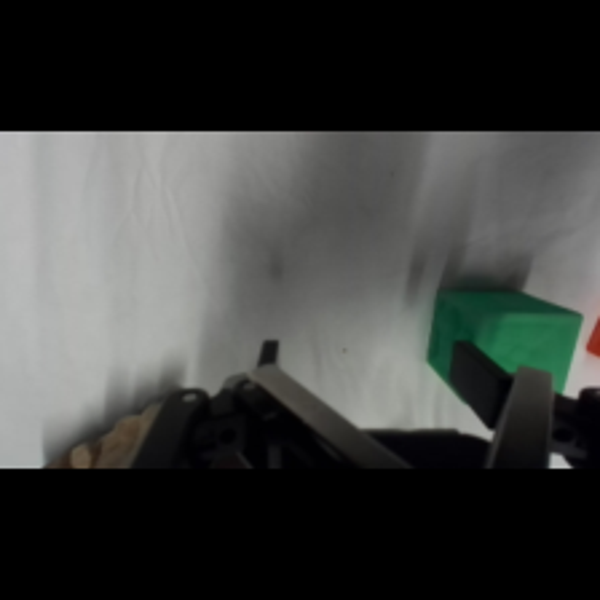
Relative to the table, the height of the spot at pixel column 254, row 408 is 4.9 in.
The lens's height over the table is 8.3 in.
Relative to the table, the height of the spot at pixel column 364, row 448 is 5.8 in.
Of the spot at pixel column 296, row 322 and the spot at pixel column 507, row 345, the spot at pixel column 296, row 322 is lower.
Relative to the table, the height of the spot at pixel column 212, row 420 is 4.9 in.
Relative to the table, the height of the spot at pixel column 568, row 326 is 2.1 in.
